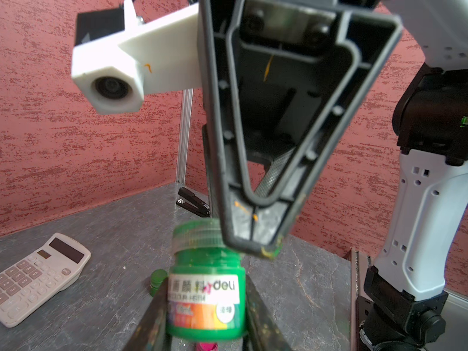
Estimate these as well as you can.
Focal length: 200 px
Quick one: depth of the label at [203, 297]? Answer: 6.7 centimeters.
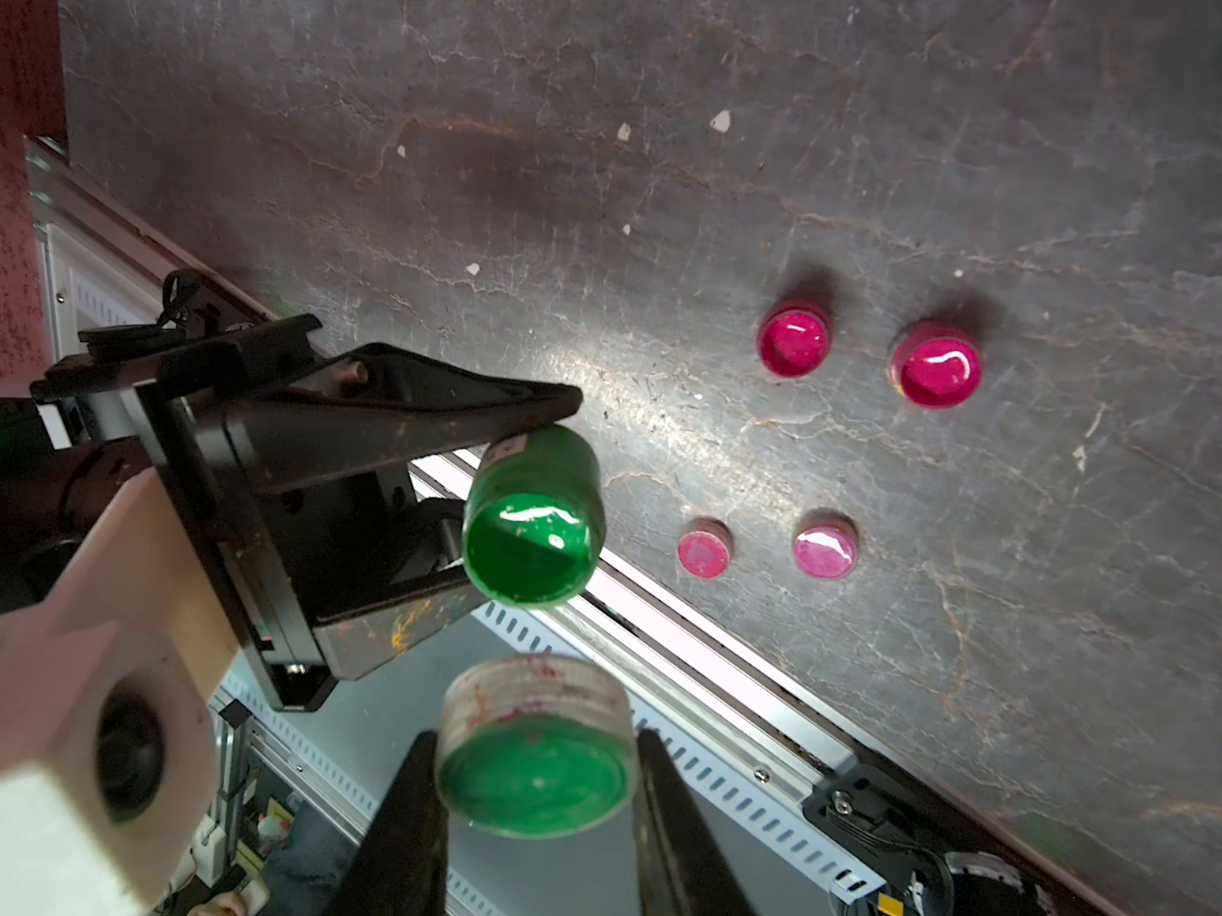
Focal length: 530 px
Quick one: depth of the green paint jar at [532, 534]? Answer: 11.3 centimeters.
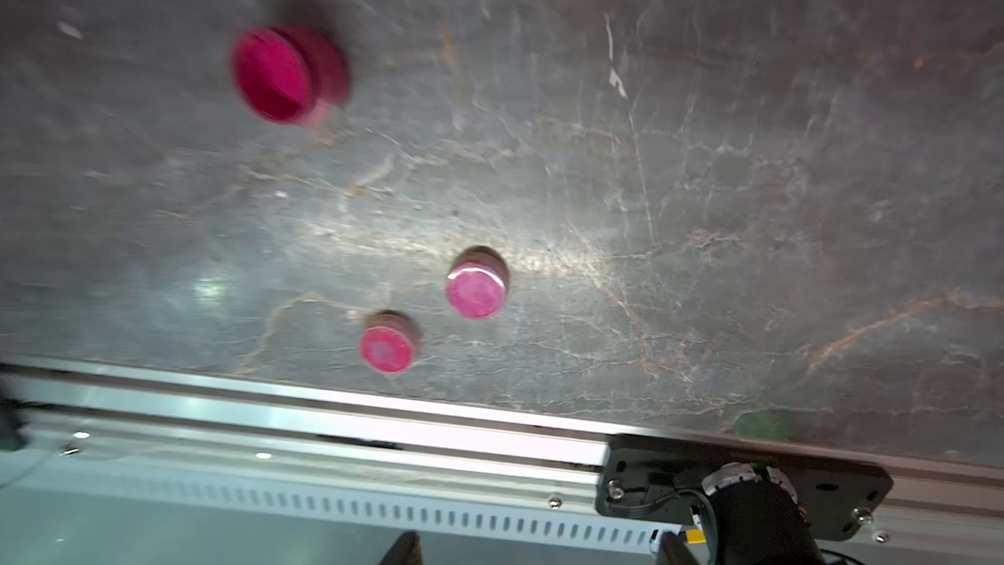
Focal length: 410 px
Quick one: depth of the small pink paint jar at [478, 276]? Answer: 21.7 centimeters.
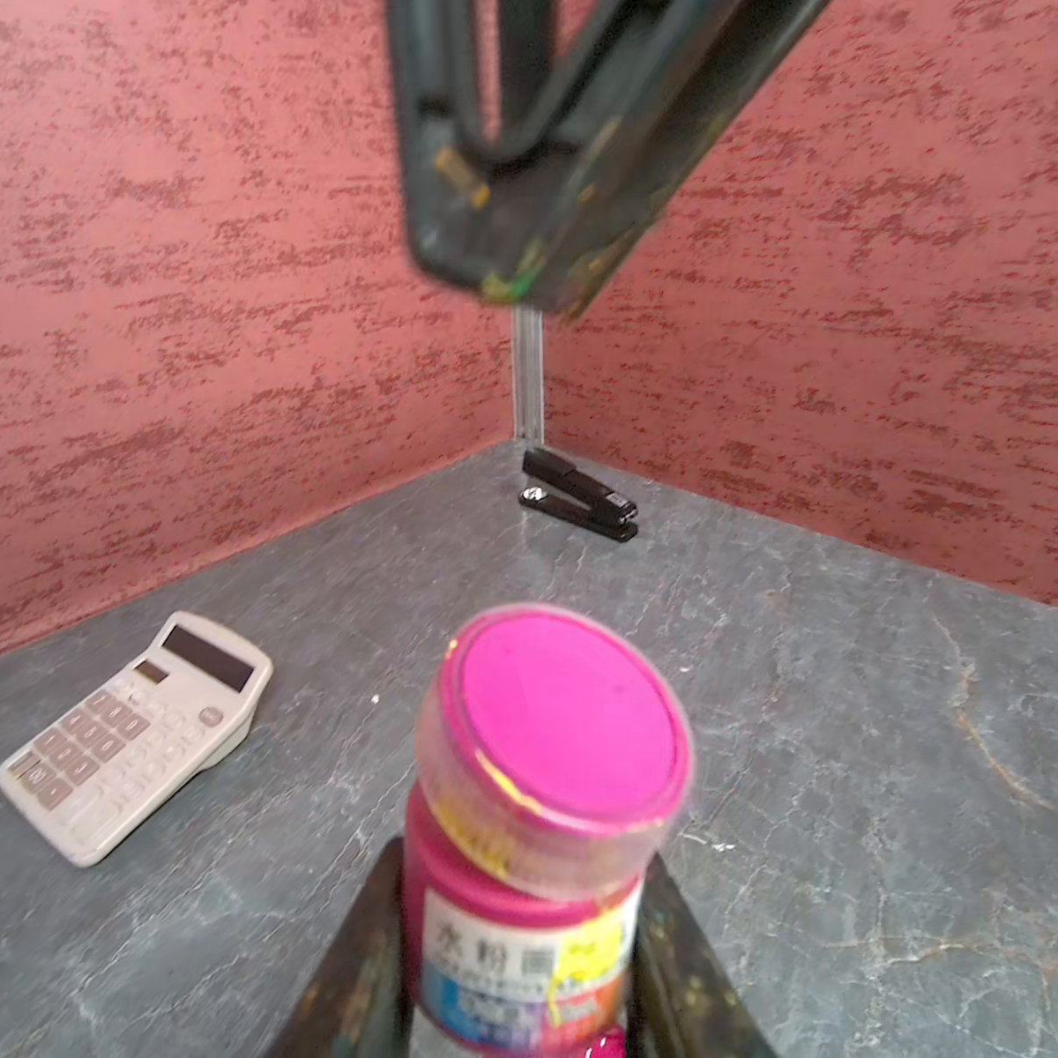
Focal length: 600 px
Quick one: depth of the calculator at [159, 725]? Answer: 39.2 centimeters.
